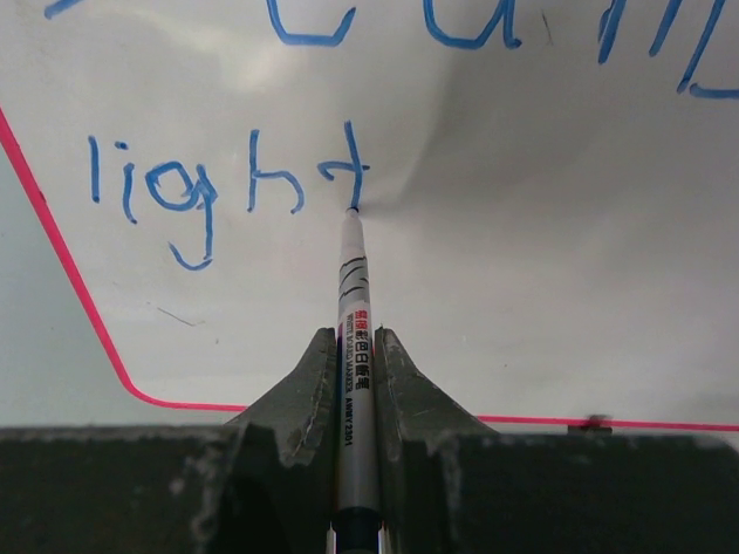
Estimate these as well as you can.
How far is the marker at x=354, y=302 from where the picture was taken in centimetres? 15.1cm.
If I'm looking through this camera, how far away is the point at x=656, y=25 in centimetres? 15.1cm.
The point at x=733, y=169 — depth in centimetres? 18.6cm.
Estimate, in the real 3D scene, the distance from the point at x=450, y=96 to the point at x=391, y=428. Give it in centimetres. 12.3cm.
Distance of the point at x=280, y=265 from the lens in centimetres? 22.1cm.
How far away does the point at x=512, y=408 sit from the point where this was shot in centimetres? 30.4cm.
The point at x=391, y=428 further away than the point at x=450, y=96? No.
